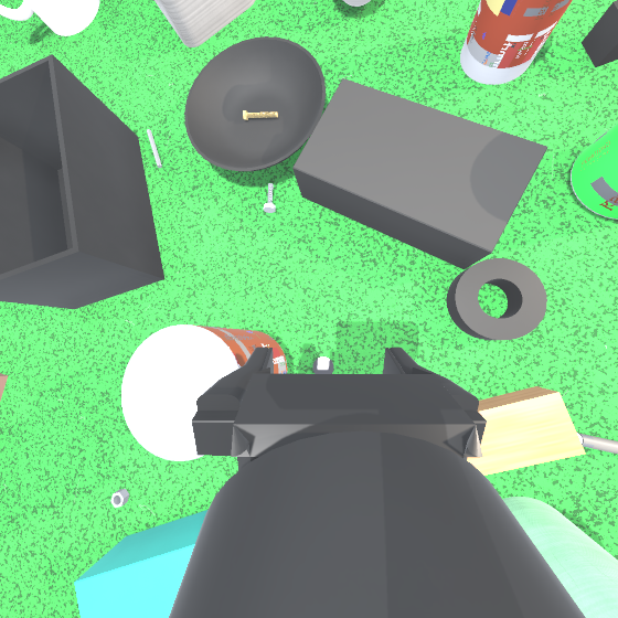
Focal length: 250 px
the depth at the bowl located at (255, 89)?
Around 10.8 in
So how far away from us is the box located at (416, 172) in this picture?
Around 7.7 in
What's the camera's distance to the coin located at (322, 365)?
Around 9.2 in
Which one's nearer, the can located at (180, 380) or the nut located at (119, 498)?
The can
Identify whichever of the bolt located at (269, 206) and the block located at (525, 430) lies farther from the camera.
The bolt
